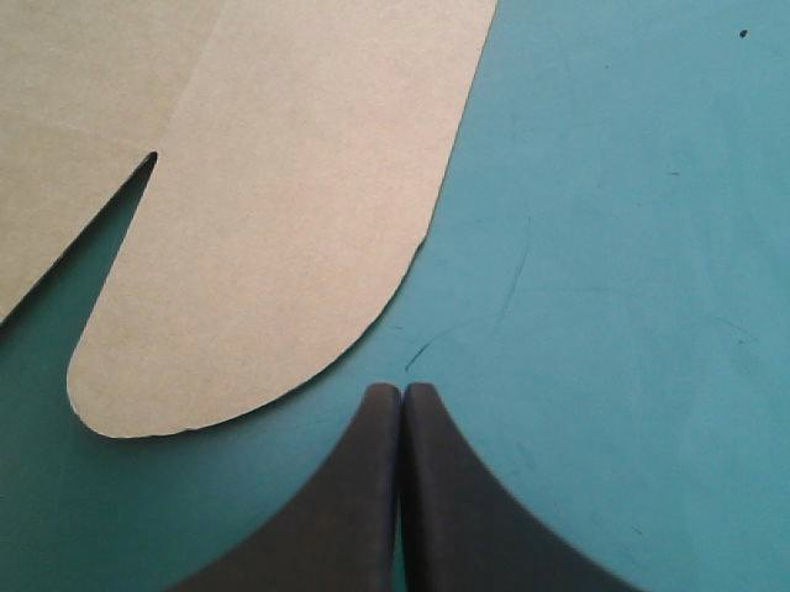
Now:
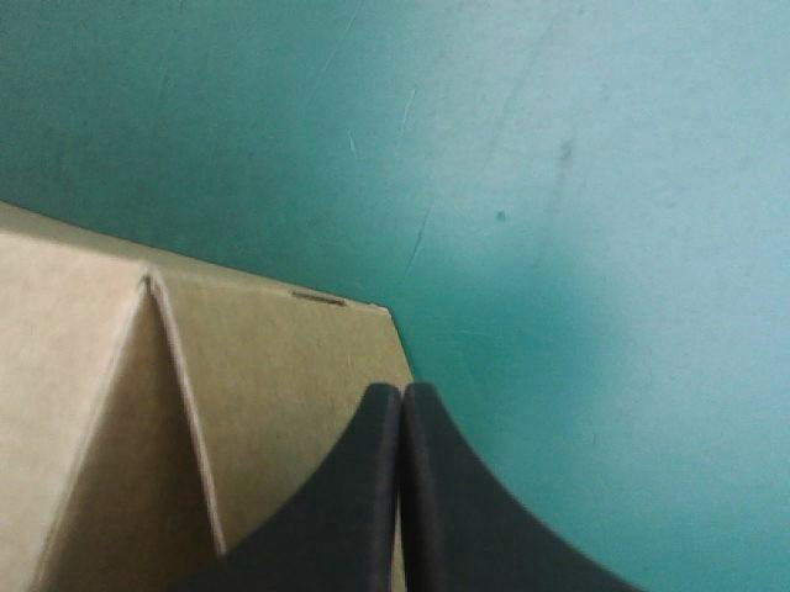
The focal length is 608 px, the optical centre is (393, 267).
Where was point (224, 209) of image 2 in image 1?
out of view
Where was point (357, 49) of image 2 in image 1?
out of view
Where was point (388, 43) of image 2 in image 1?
out of view
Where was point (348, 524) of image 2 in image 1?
on the gripper
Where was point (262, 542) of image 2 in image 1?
on the gripper
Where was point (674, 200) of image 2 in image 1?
out of view
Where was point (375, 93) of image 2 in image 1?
out of view
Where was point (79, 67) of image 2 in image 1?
out of view
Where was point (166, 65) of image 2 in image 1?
out of view
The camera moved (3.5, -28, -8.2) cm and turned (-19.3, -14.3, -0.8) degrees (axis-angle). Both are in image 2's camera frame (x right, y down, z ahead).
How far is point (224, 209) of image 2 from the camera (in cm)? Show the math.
In image 1: out of view, so can't triangulate
Depth: about 29.4 cm
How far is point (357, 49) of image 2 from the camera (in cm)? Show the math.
In image 1: out of view, so can't triangulate
Depth: about 27.9 cm
